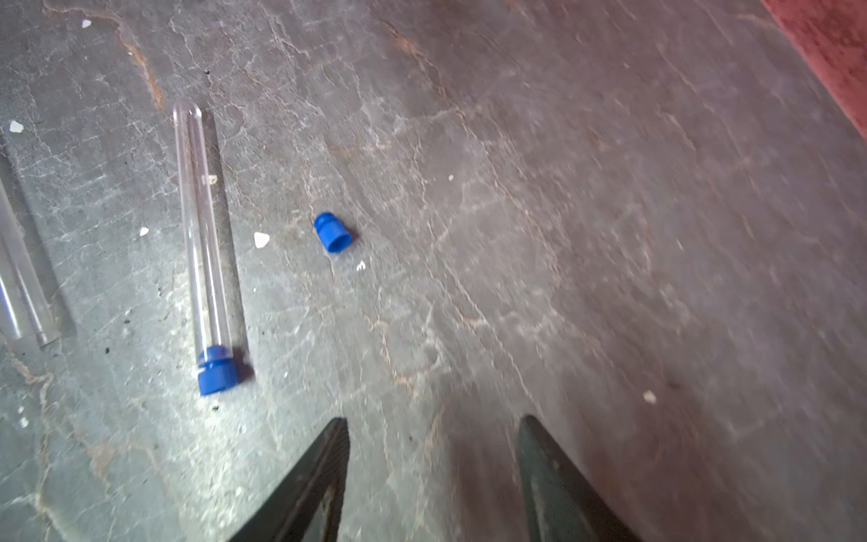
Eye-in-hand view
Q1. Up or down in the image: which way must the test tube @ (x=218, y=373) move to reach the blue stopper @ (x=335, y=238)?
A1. up

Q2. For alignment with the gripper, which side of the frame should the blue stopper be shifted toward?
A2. right

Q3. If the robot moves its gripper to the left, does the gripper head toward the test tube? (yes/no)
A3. Yes.

